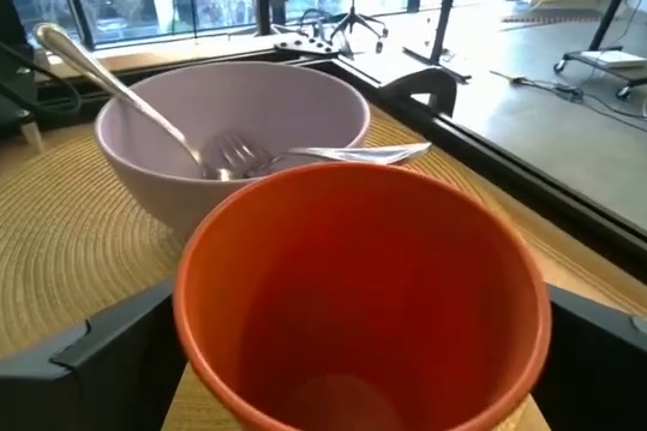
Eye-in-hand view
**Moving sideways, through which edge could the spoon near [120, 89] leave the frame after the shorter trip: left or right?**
Left.

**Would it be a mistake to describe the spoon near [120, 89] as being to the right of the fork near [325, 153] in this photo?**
Yes.

